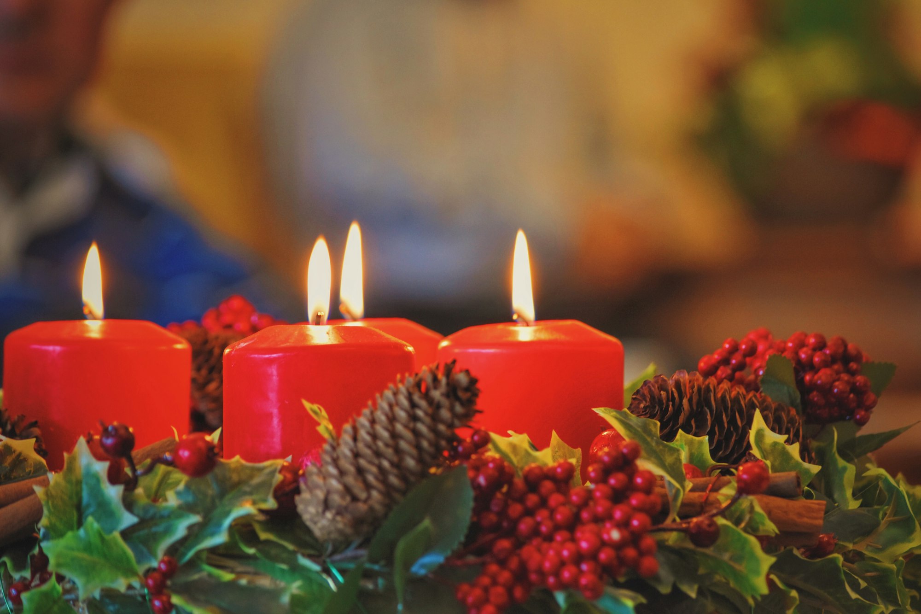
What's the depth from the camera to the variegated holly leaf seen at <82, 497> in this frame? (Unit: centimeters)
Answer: It's about 43.7 centimeters away.
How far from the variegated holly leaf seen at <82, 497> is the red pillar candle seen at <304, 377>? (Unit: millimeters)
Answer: They're about 95 millimeters apart.
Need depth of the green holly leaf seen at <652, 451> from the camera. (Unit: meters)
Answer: The green holly leaf seen at <652, 451> sits about 0.459 meters away.
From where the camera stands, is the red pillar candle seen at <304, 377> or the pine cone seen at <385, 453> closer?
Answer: The pine cone.
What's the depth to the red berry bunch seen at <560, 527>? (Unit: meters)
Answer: 0.418 meters from the camera.
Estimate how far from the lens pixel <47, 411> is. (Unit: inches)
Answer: 21.7 inches, roughly.
